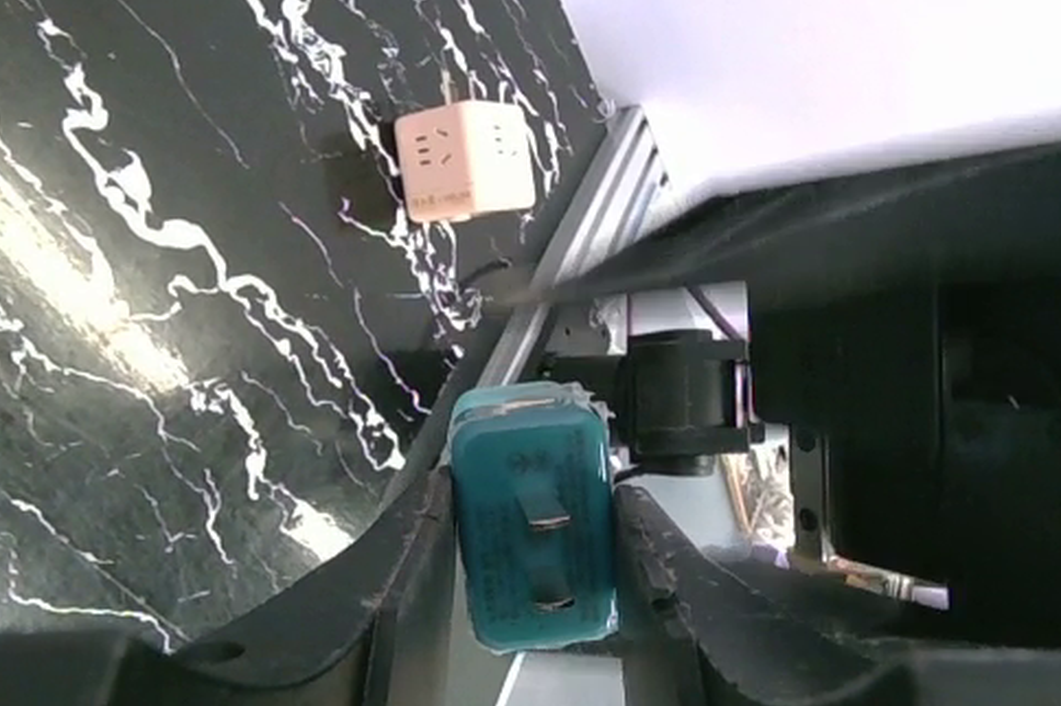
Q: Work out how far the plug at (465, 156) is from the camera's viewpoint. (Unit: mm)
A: Depth: 450 mm.
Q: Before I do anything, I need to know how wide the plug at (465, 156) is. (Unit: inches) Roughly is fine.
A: 3 in or so.
